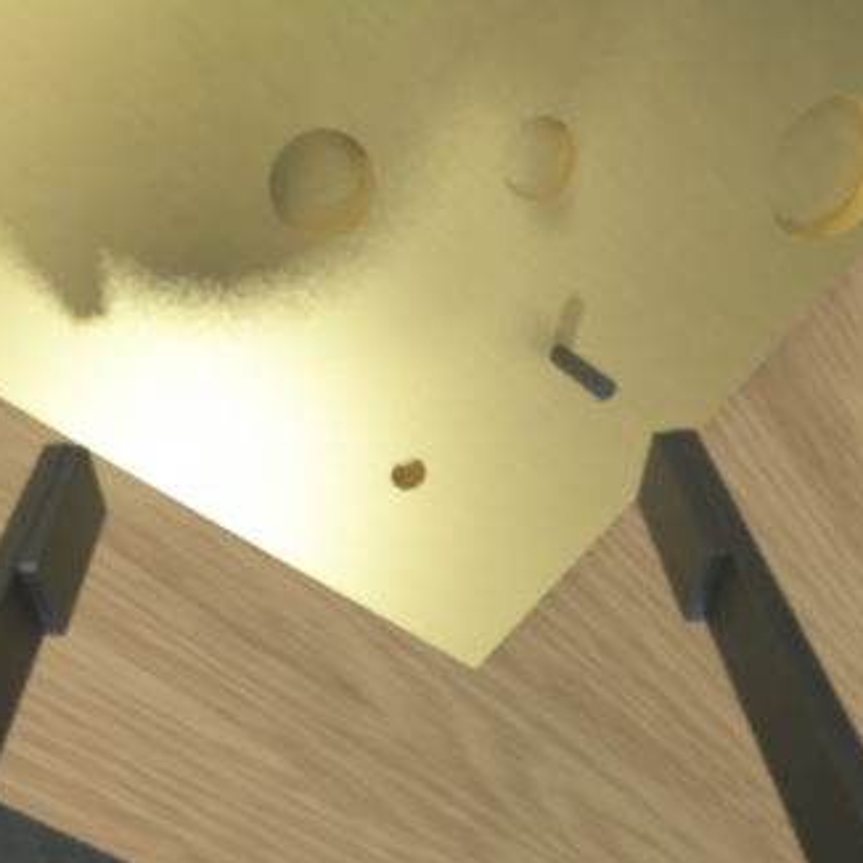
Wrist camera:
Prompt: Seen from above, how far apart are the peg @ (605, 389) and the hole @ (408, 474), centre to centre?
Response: 4cm

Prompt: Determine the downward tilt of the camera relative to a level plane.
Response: 59°

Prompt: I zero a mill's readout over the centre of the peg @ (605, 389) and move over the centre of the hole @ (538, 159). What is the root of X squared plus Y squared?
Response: 4cm

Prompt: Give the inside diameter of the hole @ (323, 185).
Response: 2cm

